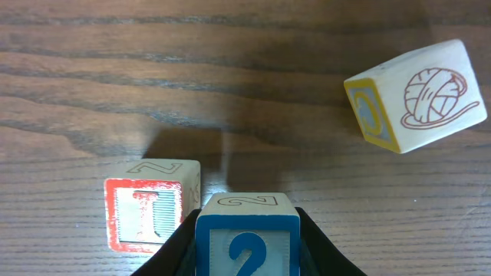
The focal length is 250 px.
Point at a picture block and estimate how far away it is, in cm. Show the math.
Position in the image: (152, 190)
Endpoints: (106, 205), (199, 205)
Apparent size = 199 - 106 = 93 px
True size ≈ 3.7 cm
Depth = focal length · true size / apparent size = 250 · 3.7 / 93 = 9.9 cm
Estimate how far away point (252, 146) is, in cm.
11.8
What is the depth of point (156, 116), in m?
0.117
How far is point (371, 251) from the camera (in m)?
0.123
